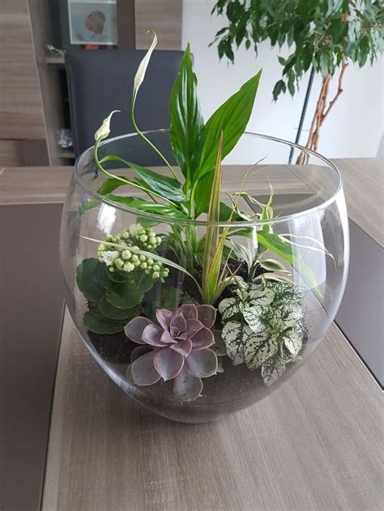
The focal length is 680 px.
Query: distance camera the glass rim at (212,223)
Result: 58.4 cm.
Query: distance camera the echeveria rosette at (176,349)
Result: 63.6 cm.
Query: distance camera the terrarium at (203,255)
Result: 64.7 cm.
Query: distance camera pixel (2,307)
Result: 91.2 cm.
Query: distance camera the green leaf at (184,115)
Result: 69.5 cm.
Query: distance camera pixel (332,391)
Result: 80.4 cm.
